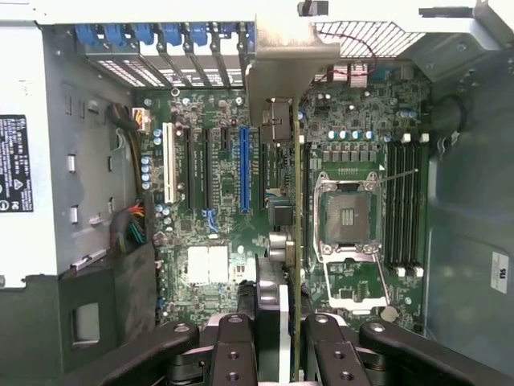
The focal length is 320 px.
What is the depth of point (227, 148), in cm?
34.7
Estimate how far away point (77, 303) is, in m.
0.22
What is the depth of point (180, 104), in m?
0.35
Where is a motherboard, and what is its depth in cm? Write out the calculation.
Location: (213, 178)
Endpoints: (152, 195), (425, 198)
Size in the image = √((425 − 152)² + (198 − 195)²) = 273 px
Real size ≈ 30.7 cm
Distance = focal length × real size ÷ size in the image = 320 × 30.7 ÷ 273 = 36.0 cm
